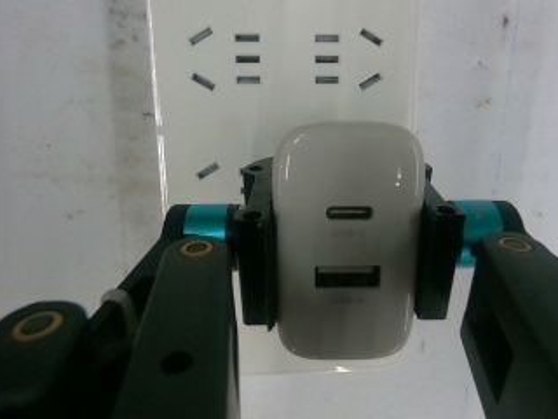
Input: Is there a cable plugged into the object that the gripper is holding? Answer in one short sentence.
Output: No, nothing is plugged into it.
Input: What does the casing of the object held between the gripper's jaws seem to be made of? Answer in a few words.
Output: Smooth, glossy plastic
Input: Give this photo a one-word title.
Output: Charger
Input: So how far away from us is the white USB charger @ 347,236 in this picture?
Output: about 0.073 m
